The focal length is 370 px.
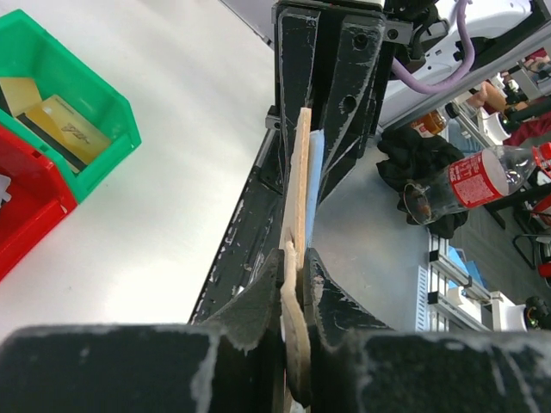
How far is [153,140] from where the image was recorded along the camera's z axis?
55.3cm

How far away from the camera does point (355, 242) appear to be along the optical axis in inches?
29.37

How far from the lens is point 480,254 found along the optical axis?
284.9cm

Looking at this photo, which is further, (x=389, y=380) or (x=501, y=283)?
(x=501, y=283)

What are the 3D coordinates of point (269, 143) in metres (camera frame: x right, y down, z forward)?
(-0.011, -0.117, 0.694)

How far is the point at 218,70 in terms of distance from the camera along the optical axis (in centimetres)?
68.5

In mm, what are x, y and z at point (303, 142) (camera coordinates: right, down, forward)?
(10, -23, 135)

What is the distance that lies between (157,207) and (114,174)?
0.226 ft

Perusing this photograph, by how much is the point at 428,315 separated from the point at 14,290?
74.8cm

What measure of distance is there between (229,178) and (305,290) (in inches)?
20.62

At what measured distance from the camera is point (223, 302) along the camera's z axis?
0.528 m

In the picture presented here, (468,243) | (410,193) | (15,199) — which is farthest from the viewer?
(468,243)

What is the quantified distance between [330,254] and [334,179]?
46.1cm

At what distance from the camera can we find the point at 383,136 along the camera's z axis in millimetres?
930

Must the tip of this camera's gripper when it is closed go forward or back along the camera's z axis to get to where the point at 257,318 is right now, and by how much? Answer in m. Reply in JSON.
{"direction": "back", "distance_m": 0.070}

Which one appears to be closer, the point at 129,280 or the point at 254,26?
the point at 129,280

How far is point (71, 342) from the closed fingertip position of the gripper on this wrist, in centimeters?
11.8

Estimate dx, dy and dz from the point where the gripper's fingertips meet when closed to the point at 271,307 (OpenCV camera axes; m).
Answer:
(-0.009, 0.005, -0.061)

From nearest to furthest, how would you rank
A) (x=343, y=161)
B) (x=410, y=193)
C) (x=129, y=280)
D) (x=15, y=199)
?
(x=343, y=161), (x=15, y=199), (x=129, y=280), (x=410, y=193)

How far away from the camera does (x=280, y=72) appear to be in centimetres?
20.9

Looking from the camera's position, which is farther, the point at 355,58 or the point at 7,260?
the point at 7,260

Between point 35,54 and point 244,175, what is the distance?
0.317 metres

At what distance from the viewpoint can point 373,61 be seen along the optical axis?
0.639 feet

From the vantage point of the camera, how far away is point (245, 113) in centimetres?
68.7

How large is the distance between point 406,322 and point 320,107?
657 mm

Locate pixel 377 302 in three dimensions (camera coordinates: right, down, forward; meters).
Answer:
(0.201, 0.189, 0.720)

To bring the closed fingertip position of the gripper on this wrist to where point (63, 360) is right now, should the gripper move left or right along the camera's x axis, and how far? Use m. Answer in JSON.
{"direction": "left", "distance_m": 0.026}
